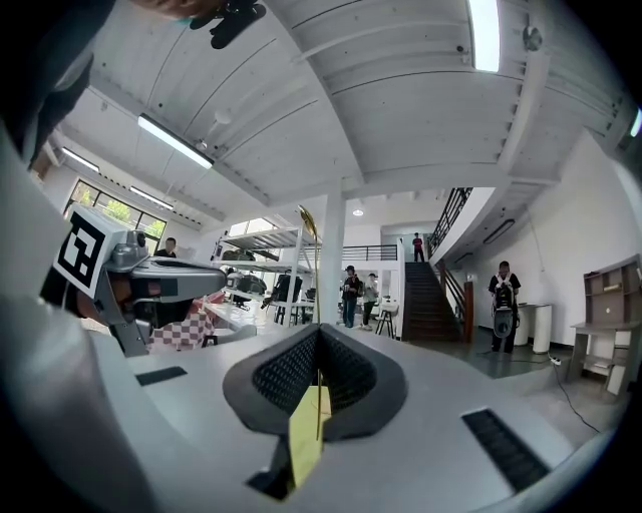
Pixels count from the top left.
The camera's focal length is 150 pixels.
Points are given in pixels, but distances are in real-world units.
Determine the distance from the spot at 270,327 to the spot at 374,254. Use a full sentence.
The estimated distance from the spot at 374,254 to the spot at 270,327 is 6.06 m.

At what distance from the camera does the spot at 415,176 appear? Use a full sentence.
Measured from the camera, the spot at 415,176 is 1.68 m away.

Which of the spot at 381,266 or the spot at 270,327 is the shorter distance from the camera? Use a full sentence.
The nearer to the camera, of the spot at 381,266 and the spot at 270,327, is the spot at 270,327.

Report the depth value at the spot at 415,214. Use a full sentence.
The depth of the spot at 415,214 is 6.37 m.

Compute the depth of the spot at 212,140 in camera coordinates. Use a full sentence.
The spot at 212,140 sits 1.49 m from the camera.

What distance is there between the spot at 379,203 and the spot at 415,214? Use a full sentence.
The vector from the spot at 379,203 to the spot at 415,214 has a length of 1.84 m.

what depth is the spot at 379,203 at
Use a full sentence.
The spot at 379,203 has a depth from the camera of 7.17 m.

